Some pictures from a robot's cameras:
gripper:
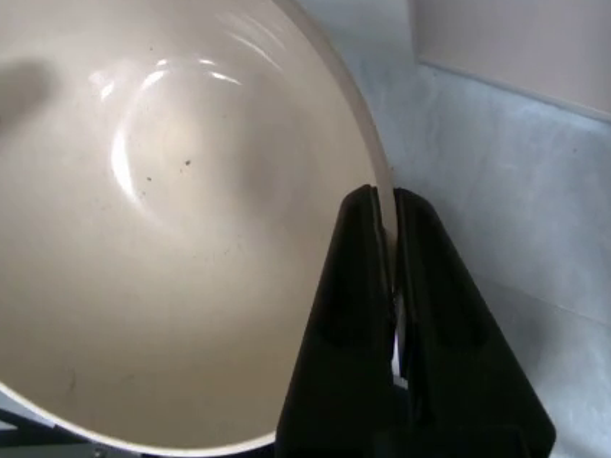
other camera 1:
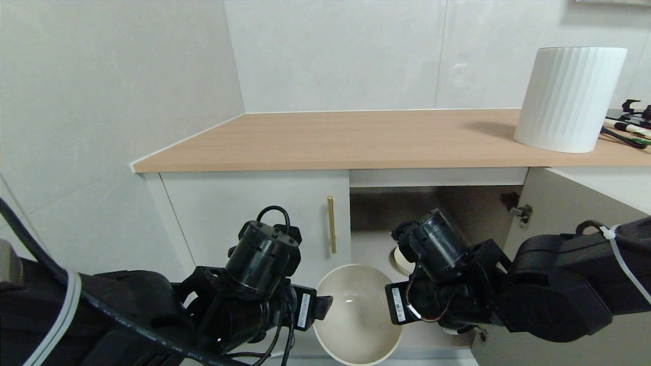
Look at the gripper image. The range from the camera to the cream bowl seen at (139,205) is 184 mm.
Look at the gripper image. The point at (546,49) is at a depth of 519 mm.
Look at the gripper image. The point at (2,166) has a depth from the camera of 163 mm.
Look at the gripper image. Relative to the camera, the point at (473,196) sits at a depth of 671 mm.
